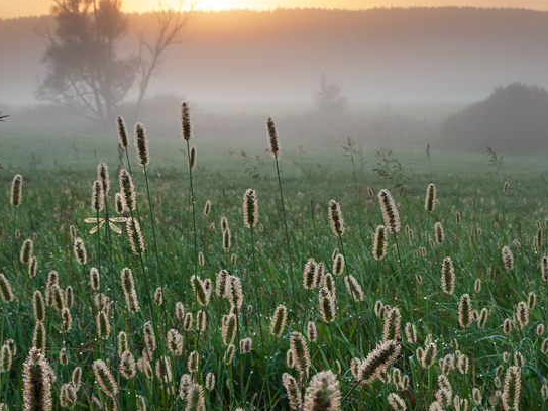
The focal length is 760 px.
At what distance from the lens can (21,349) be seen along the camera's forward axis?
426 centimetres

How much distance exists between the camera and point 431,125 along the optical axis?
74.9m

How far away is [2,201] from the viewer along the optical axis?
37.6 ft

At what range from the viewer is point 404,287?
516 centimetres

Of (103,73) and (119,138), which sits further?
(103,73)

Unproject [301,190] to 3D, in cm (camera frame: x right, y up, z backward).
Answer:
(69, 34, -1750)

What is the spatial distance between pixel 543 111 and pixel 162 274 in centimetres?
6656

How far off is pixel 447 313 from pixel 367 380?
314 centimetres

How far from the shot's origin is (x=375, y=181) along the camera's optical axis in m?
19.7

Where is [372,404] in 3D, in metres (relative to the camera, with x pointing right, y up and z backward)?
(0.43, -0.85, -3.24)

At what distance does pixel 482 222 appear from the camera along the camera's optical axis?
29.0 feet

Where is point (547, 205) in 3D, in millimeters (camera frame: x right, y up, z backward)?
(5092, -9, -13435)

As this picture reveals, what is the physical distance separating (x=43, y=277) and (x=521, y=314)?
366 cm

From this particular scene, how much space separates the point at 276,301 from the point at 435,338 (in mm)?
1101

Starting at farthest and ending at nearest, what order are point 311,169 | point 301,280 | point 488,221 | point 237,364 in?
point 311,169
point 488,221
point 301,280
point 237,364

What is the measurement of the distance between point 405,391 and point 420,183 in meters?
16.0

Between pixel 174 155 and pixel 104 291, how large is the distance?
1053 inches

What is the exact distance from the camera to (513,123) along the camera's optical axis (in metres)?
66.0

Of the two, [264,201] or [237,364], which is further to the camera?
[264,201]

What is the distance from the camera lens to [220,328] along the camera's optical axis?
13.3 ft

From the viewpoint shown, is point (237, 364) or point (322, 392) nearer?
point (322, 392)

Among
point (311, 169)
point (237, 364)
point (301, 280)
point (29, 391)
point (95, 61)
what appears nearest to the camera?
point (29, 391)

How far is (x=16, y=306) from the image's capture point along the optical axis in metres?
4.45
